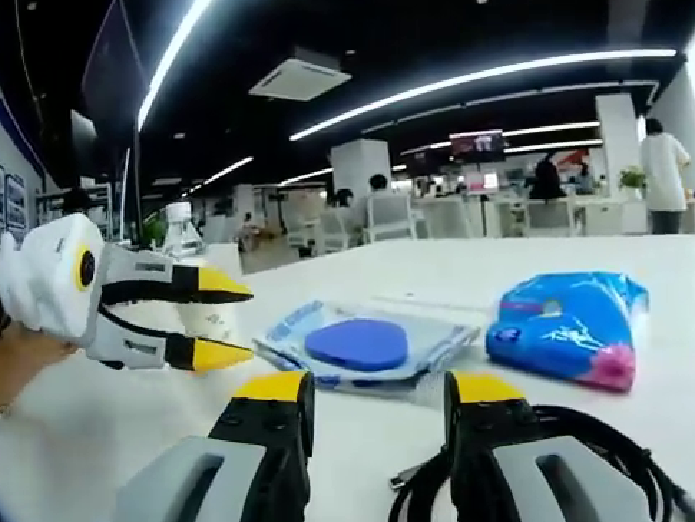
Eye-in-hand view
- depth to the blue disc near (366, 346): 27.0 centimeters
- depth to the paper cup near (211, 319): 26.7 centimeters
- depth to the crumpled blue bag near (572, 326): 18.2 centimeters
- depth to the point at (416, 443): 16.4 centimeters
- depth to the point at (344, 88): 374.5 centimeters
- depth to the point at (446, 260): 70.6 centimeters
